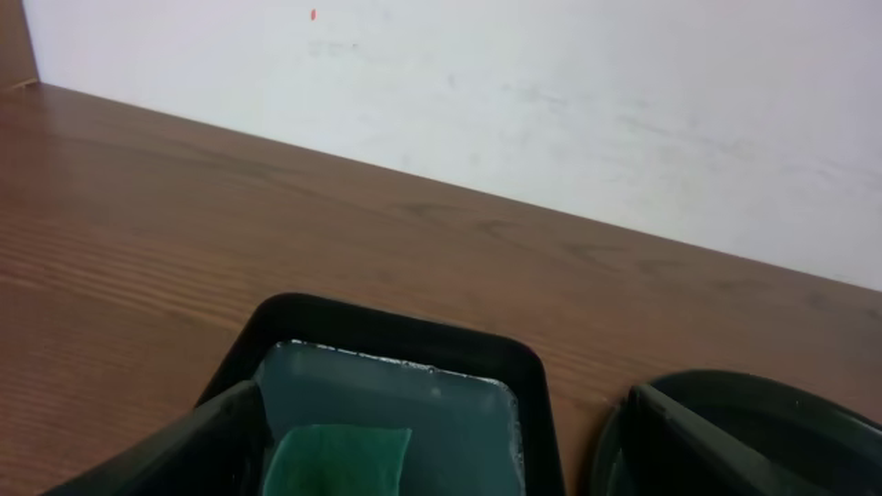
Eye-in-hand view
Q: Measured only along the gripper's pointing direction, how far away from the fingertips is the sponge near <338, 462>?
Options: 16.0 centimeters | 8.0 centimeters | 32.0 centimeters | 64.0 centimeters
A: 8.0 centimeters
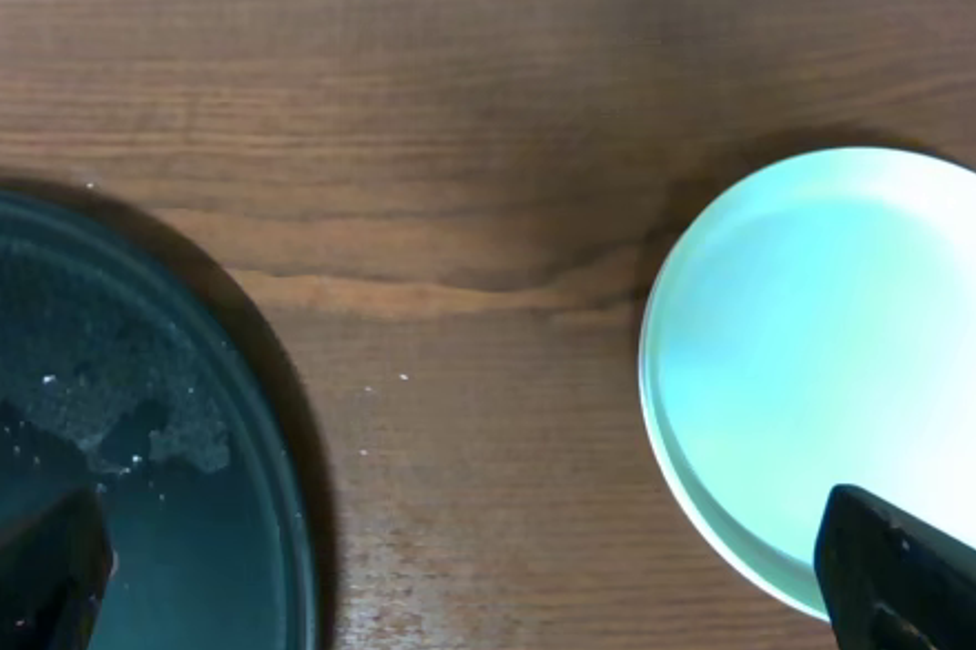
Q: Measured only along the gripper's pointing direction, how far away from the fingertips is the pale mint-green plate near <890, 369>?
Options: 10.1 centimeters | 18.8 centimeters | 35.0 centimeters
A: 18.8 centimeters
